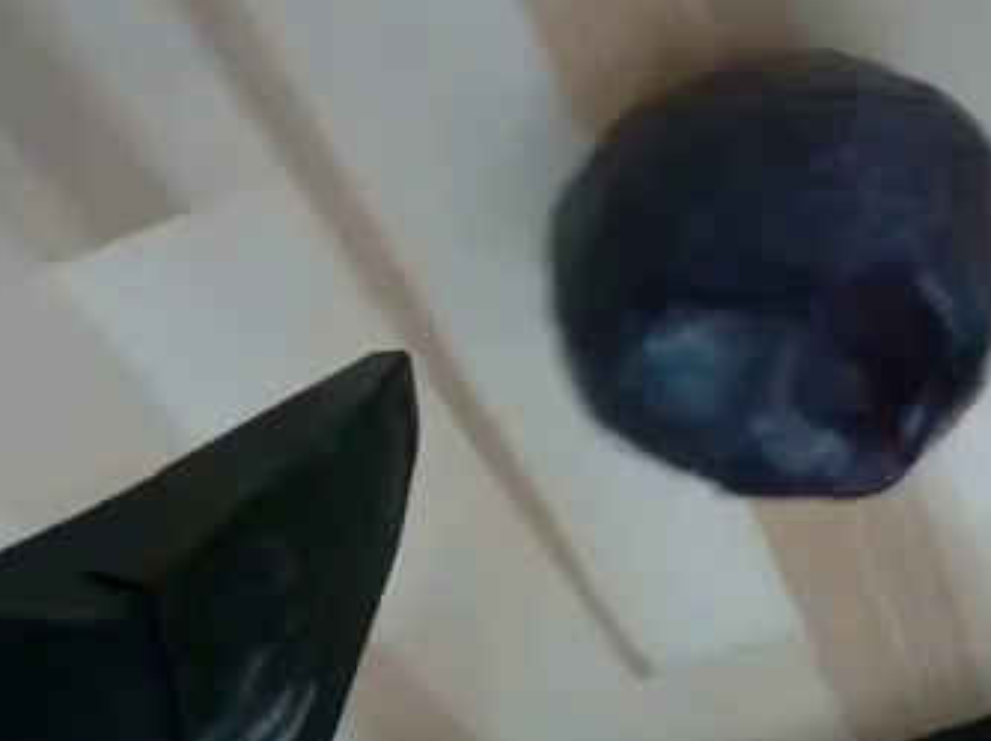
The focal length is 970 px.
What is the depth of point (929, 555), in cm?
22.0
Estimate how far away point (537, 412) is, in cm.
18.0
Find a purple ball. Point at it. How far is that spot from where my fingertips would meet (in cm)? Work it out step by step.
Where the fingertips would meet: pixel (722, 397), depth ≈ 10.9 cm
Purple ball: pixel (784, 272), depth ≈ 10.9 cm
Forward = object depth − fingertip depth = 10.9 − 10.9 = 0.0 cm
Right of the fingertips ≈ 0.7 cm
Down from the fingertips ≈ -1.4 cm
Straight-line distance = √(forward² + right² + down²) = √(0.0² + 0.7² + (-1.4)²) = 1.6 cm
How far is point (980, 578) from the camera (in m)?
0.228
